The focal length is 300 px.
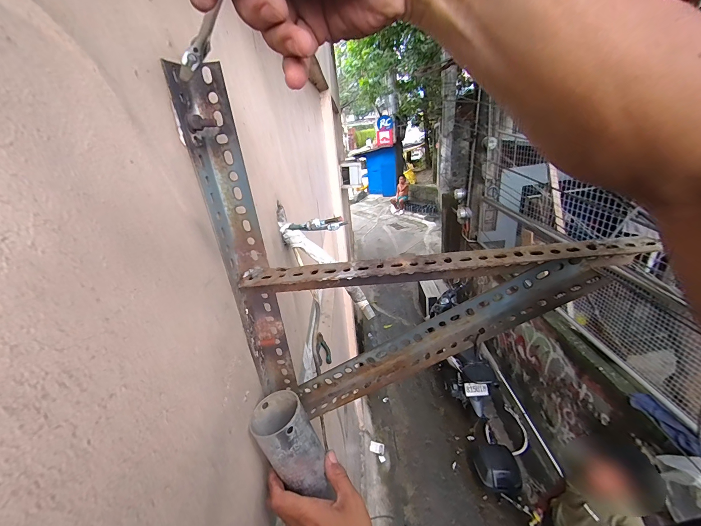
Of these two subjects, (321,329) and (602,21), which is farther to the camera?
(321,329)

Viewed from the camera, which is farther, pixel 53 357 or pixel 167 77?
pixel 167 77

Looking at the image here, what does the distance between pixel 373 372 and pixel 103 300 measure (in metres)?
0.339

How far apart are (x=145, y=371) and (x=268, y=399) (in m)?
0.224

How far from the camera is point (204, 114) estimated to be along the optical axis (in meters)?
0.302

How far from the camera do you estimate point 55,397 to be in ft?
0.464

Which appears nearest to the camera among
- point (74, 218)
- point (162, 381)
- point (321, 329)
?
point (74, 218)

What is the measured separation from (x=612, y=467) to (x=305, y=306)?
206.4cm

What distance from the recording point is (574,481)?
1769 mm

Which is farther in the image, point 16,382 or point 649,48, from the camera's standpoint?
point 649,48

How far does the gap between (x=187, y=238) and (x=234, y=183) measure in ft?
0.312

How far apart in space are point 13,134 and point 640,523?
2.783 meters

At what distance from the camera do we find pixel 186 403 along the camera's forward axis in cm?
24.0

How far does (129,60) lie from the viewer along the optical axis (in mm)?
215

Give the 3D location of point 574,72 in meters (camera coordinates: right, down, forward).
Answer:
(0.134, -0.114, 0.178)

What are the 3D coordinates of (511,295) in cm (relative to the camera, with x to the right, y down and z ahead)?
(20.1, 4.0, 37.0)

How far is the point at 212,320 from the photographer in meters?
0.294

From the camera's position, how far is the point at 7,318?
12.5 cm

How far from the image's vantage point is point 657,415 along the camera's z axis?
1.832 metres

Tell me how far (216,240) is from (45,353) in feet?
0.629

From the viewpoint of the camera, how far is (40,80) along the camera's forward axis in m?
0.148

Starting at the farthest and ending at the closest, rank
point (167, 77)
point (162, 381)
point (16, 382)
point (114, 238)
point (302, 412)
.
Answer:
point (302, 412)
point (167, 77)
point (162, 381)
point (114, 238)
point (16, 382)

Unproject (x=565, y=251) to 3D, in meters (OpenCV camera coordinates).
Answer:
(0.233, -0.012, 0.321)
